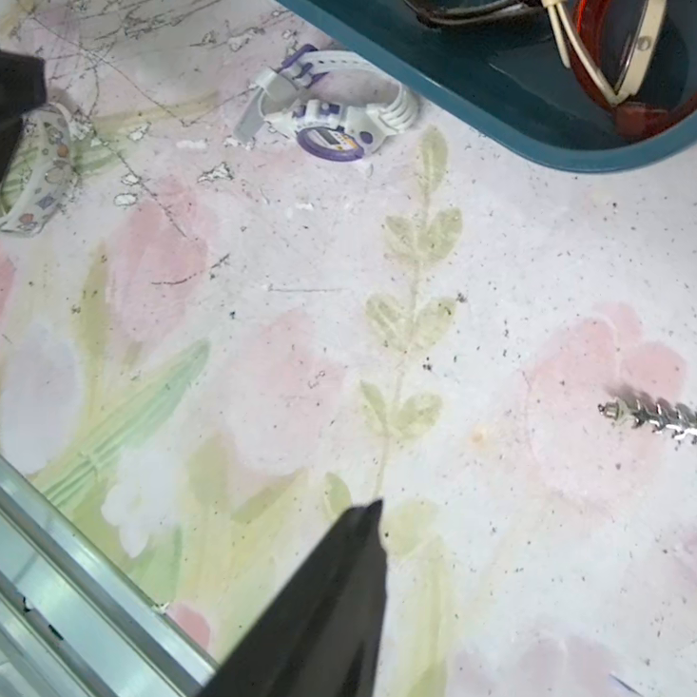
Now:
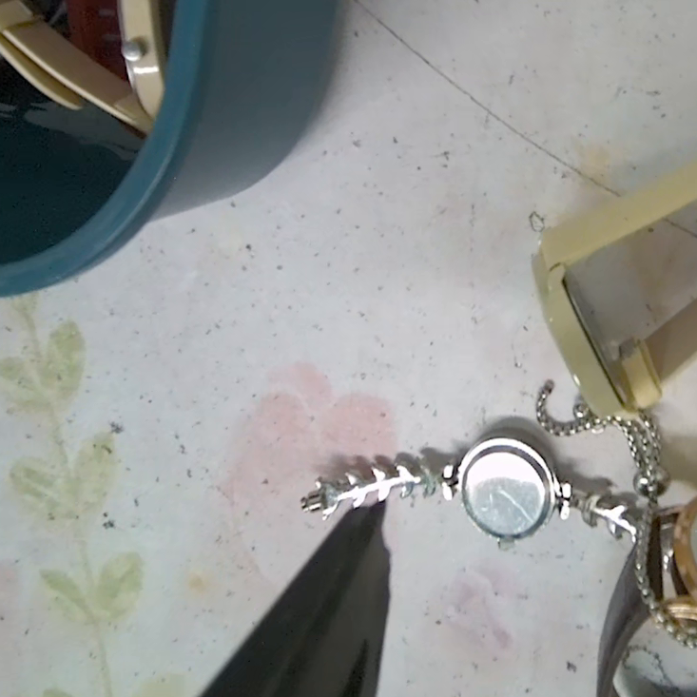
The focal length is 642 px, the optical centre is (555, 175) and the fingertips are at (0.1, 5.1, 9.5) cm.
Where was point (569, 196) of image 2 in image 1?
out of view
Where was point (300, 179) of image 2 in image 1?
[674, 170]
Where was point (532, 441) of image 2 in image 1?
out of view
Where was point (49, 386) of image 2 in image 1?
[423, 249]
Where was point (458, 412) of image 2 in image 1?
out of view
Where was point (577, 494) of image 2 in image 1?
out of view
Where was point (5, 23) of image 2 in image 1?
out of view
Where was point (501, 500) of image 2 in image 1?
out of view
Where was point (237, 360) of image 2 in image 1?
[574, 284]
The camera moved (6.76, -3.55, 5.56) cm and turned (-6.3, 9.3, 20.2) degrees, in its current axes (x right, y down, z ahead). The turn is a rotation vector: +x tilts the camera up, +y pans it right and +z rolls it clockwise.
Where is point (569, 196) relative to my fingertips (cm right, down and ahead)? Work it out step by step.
Same point in image 1: out of view, so can't triangulate
Estimated depth ≈ 16.3 cm
Right of the camera = (x - centre x) × depth / focal length = (569 - 555) × 16.3 / 642 = 0.4 cm
Down from the camera = (y - centre y) × depth / focal length = (196 - 175) × 16.3 / 642 = 0.5 cm
From the fingertips = (right, down, depth) - fingertips = (0.4, 0.5, 16.3) - (0.1, 5.1, 9.5) = (0.3, -4.6, 6.8) cm
If I closed now, would that point be between the fingertips? no
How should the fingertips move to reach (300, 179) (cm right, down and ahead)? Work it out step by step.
Same point in image 1: (674, 170)
Lens distortion: small
Without the rotation = (674, 170) rotated by (6.3, -9.3, -20.2) degrees = (550, 78)
Shift in x = 550 - 300 = 250 px
Pixels from centre = 550 - 555 = -5 px
Depth = (focal length × move right - pixels from centre × move ahead) / shift = (642 × 6.76 - (-5) × 5.56) / 250 = (4339.92 - (-27.8)) / 250 = 4367.72 / 250 = 17.5 cm
Right of the camera = (x - centre x) × depth / focal length = (300 - 555) × 17.5 / 642 = -7.0 cm
Down from the camera = (y - centre y) × depth / focal length = (179 - 175) × 17.5 / 642 = 0.1 cm
From the fingertips = (right, down, depth) - fingertips = (-7.0, 0.1, 17.5) - (0.1, 5.1, 9.5) = (-7.1, -5.0, 8.0) cm
If I closed now, would that point be between the fingertips? no
